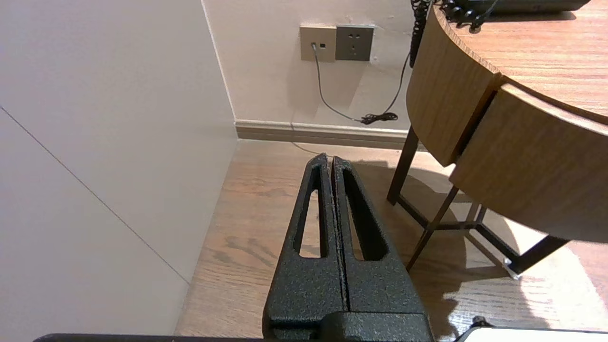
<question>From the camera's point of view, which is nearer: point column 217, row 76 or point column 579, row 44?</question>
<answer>point column 579, row 44</answer>
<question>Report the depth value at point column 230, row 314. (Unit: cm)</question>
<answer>64.2 cm</answer>
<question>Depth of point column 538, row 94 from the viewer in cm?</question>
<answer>27.8 cm</answer>
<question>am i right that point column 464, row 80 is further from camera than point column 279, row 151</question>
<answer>no</answer>
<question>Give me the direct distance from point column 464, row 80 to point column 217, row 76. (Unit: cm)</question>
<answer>61.4 cm</answer>
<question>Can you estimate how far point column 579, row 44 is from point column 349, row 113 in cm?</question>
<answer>55.8 cm</answer>
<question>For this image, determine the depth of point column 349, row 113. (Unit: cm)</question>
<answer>85.3 cm</answer>
